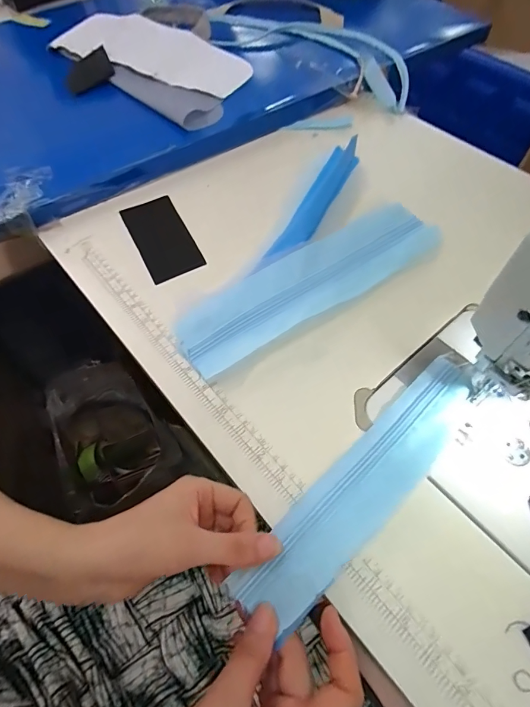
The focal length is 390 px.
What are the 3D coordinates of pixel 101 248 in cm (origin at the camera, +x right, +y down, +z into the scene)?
(-19.5, -12.6, 46.3)

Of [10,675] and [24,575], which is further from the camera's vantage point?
[10,675]

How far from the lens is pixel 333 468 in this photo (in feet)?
1.055

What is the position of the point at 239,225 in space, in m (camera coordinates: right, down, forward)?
(-0.040, -0.197, 0.594)

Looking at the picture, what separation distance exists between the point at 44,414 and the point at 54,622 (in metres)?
0.584

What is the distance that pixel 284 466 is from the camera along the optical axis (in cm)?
32.6

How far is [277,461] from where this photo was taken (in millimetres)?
328

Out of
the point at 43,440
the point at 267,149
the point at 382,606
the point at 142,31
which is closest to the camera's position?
the point at 382,606

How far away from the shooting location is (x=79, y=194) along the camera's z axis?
47.8 cm

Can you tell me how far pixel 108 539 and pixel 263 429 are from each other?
0.485ft

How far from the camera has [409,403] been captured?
1.136 feet

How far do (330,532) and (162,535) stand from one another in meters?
0.124

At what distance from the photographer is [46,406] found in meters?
0.856

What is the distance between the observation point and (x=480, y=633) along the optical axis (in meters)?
0.263

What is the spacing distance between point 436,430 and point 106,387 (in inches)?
32.83

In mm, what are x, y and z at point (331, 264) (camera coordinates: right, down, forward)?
(72, -96, 419)

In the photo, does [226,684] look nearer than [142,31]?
Yes

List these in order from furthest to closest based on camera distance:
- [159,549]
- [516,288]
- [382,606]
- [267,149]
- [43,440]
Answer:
[43,440] > [267,149] > [382,606] > [159,549] > [516,288]

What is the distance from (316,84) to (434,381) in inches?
19.50

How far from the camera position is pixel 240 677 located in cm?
23.5

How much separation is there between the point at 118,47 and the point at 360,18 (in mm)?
538

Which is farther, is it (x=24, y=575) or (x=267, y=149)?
(x=267, y=149)

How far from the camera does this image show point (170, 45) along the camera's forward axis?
2.090 ft
